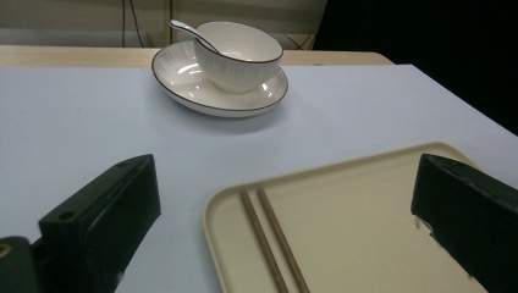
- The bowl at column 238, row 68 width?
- To grasp the bowl at column 238, row 68, the gripper must open about 10.2 centimeters.
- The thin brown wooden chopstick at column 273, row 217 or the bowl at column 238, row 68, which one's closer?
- Comparing how far the bowl at column 238, row 68 and the thin brown wooden chopstick at column 273, row 217 are from the camera, the nearer is the thin brown wooden chopstick.
